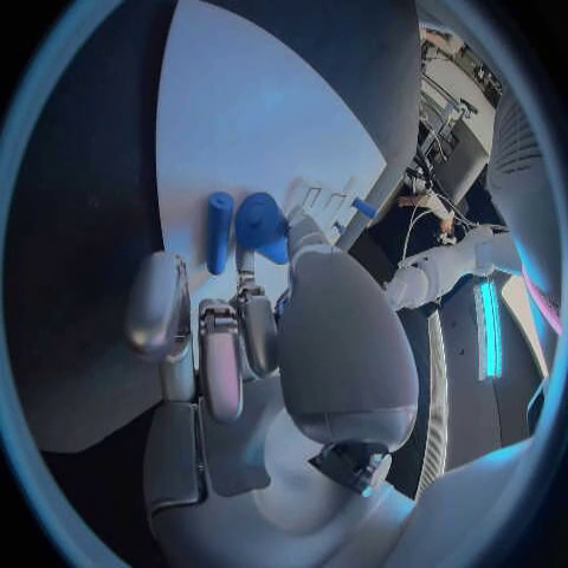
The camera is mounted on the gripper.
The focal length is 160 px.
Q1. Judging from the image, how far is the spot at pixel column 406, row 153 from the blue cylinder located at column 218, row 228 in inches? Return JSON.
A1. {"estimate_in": 21.8}

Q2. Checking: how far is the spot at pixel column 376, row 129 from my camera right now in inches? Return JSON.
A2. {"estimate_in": 5.8}

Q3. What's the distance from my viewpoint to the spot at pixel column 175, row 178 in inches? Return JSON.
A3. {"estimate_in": 2.4}

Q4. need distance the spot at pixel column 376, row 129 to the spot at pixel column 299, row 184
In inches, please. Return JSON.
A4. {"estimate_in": 5.6}

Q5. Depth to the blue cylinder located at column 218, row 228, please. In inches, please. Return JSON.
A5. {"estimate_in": 3.3}

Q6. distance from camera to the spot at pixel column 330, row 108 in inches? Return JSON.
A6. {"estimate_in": 3.6}

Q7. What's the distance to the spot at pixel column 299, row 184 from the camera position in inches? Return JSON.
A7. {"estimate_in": 5.1}

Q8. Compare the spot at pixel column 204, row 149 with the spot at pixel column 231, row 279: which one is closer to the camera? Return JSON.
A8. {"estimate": "spot at pixel column 204, row 149"}

